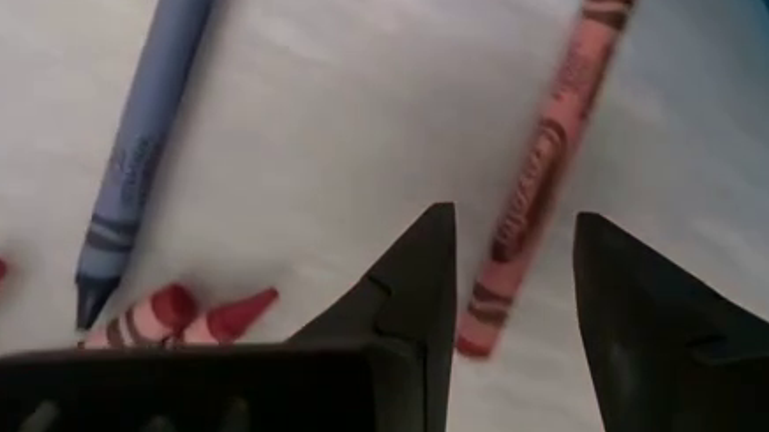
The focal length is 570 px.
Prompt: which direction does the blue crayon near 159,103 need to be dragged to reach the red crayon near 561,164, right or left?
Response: right

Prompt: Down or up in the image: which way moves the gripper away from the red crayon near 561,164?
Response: down

